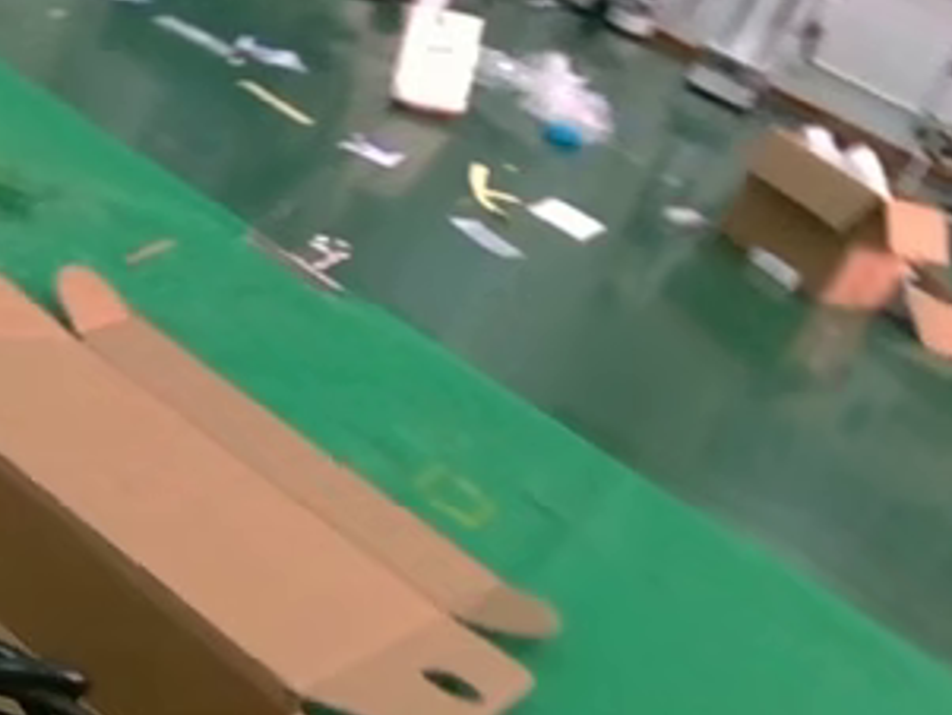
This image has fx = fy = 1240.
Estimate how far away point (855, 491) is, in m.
2.932
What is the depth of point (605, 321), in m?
3.263
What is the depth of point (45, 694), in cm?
35.7
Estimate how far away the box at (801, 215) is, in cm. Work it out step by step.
Physical size ≈ 62.3 cm
Edges: (744, 186), (907, 270)
Apparent size = √((907 - 744)² + (270 - 186)²) = 183 px
Distance = focal length × physical size / apparent size = 1240 × 62.3 / 183 = 422.1 cm
